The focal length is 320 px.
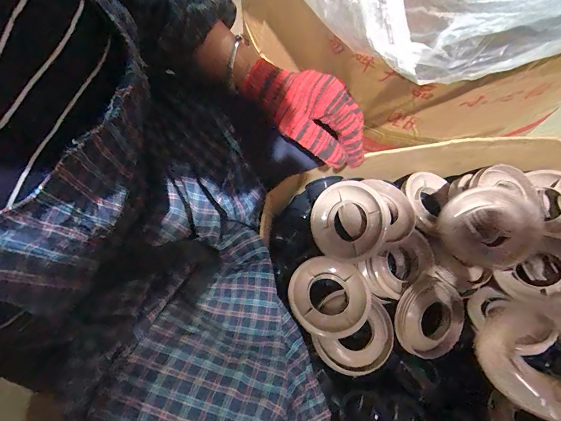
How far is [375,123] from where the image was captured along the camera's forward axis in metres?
0.479

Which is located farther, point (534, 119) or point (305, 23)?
point (534, 119)

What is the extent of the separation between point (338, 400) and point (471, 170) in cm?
46.5

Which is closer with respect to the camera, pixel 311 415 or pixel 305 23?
pixel 311 415

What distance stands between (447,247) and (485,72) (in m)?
0.351

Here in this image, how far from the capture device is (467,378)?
0.509m

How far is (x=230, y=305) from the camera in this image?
0.412m

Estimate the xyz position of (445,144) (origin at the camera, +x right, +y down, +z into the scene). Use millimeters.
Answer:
(250, -100, 488)

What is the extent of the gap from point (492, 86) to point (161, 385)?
45.3 centimetres

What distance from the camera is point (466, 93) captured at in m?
0.357

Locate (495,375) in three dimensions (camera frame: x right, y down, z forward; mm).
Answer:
(224, 173, 337)

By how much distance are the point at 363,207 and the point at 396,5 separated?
29.8 centimetres

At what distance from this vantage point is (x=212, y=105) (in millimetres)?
389

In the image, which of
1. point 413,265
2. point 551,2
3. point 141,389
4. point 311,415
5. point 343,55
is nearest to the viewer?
point 551,2

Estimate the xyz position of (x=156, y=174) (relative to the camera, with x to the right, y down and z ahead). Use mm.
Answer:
(-154, -44, 390)

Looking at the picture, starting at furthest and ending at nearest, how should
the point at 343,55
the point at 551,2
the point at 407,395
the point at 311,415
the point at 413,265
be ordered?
the point at 413,265 → the point at 407,395 → the point at 343,55 → the point at 311,415 → the point at 551,2

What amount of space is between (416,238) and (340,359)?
239 mm

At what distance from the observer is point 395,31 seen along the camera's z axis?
0.789 ft

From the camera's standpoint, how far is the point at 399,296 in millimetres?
520

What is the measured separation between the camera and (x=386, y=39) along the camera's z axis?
0.803 feet

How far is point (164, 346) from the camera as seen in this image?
0.328 metres

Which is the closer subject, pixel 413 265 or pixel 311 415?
pixel 311 415

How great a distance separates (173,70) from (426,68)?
277 millimetres
